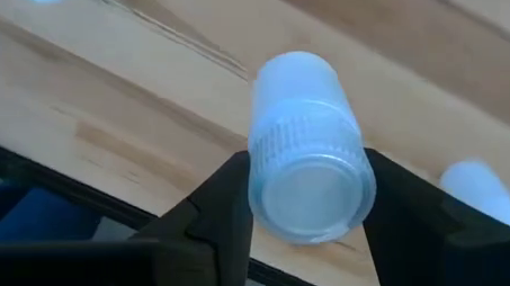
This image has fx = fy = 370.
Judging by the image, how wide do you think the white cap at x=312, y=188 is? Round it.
3 cm

